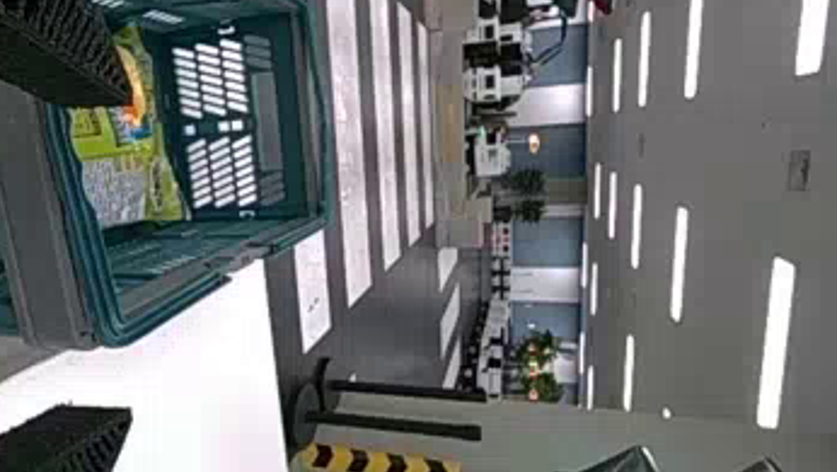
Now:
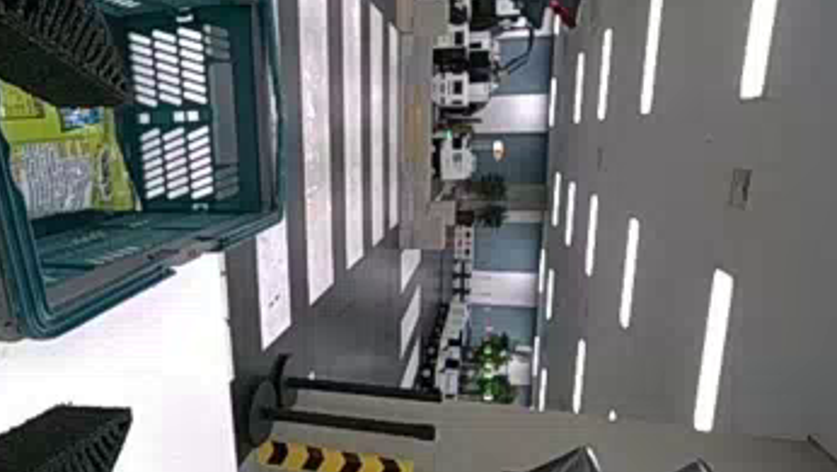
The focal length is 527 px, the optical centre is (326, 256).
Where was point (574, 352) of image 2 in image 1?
[622, 348]
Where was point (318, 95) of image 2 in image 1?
[349, 98]
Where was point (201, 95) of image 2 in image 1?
[245, 105]
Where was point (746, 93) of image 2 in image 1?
[801, 70]
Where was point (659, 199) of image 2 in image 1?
[708, 187]
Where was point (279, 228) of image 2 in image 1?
[321, 232]
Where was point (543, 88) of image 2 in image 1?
[578, 77]
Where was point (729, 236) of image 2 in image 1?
[788, 221]
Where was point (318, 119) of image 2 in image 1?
[350, 122]
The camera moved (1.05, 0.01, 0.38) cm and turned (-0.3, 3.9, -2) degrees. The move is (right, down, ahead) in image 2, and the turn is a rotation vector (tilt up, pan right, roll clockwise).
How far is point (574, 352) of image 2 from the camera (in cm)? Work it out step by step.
Same point in image 1: (622, 348)
Lens distortion: small
Corrected for the turn = (622, 348) rotated by (0.3, -3.9, 2) degrees = (573, 351)
Disparity in x = 573 - 574 = -1 px, too small to triangulate
Depth: about 860.5 cm
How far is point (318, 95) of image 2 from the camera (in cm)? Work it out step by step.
Same point in image 1: (349, 98)
Lens distortion: small
Corrected for the turn = (349, 98) rotated by (0.3, -3.9, 2) degrees = (319, 95)
Disparity in x = 319 - 318 = 1 px, too small to triangulate
Depth: about 339.3 cm
